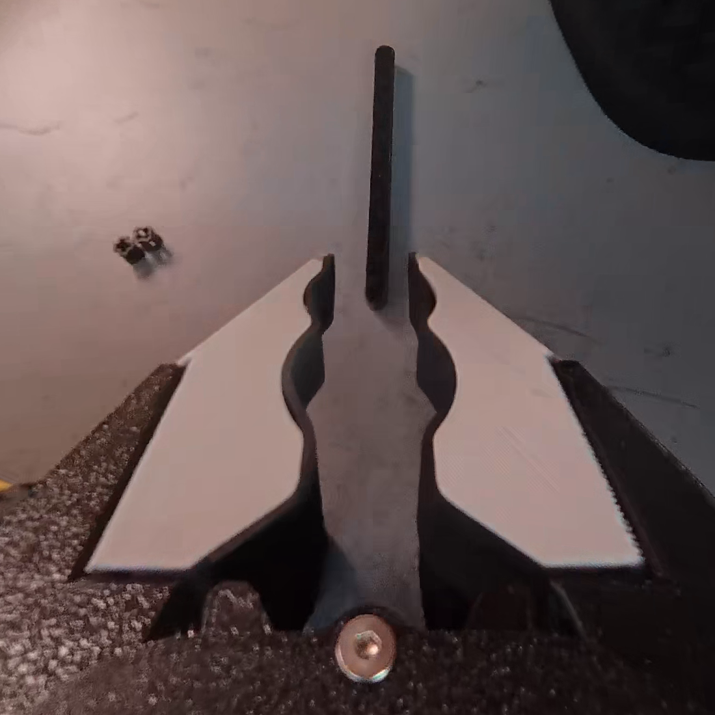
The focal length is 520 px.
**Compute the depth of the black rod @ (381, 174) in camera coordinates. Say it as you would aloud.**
Eighteen centimetres

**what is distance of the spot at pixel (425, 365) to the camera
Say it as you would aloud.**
Eleven centimetres

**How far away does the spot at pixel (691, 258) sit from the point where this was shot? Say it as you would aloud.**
Eighteen centimetres

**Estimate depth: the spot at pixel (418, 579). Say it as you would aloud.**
Sixteen centimetres

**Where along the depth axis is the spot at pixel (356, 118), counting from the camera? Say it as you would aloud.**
Twenty centimetres

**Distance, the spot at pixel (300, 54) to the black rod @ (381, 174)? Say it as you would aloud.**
Seven centimetres

